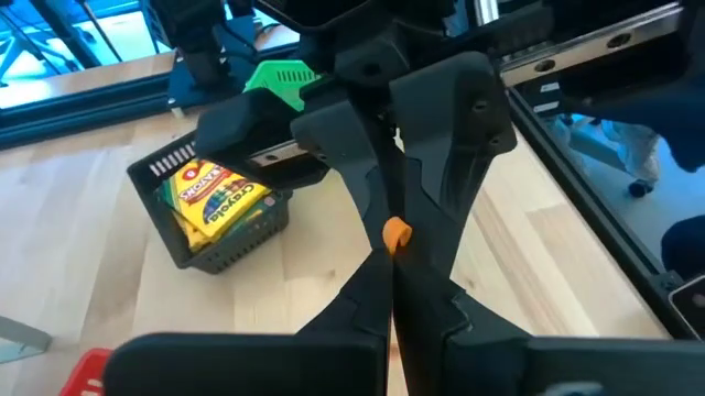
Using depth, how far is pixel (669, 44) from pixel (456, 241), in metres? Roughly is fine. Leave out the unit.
0.10
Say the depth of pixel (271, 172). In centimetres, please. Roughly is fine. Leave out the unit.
19
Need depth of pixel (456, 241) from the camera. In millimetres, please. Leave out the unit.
123
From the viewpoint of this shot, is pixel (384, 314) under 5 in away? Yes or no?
yes
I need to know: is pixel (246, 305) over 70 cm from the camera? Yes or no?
no
